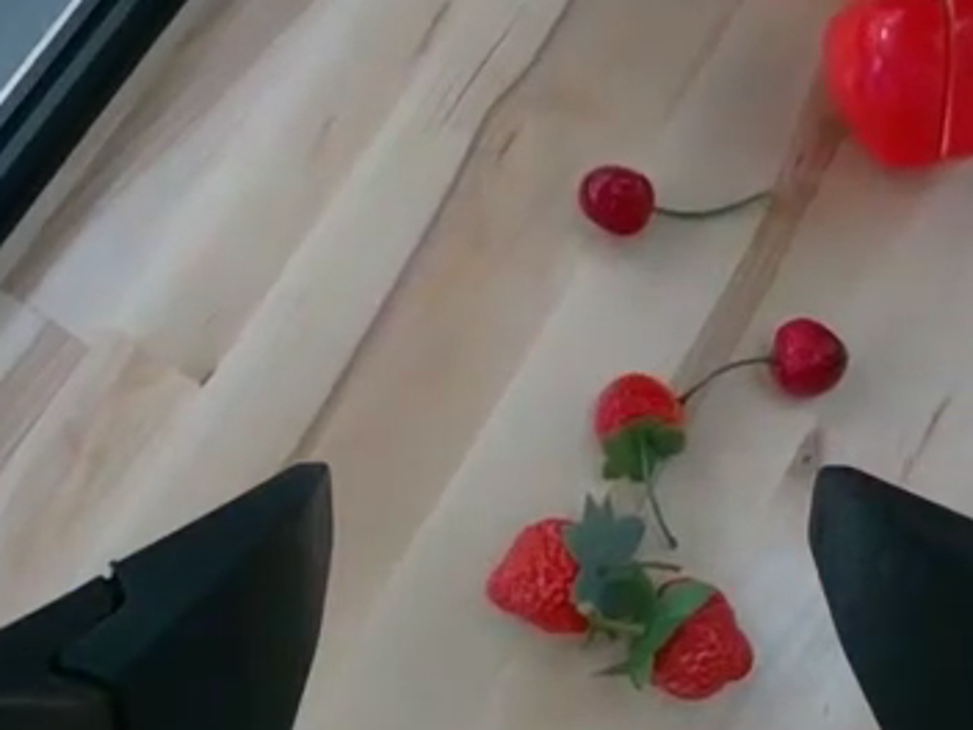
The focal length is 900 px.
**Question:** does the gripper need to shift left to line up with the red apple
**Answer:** No.

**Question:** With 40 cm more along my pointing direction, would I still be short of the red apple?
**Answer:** No.

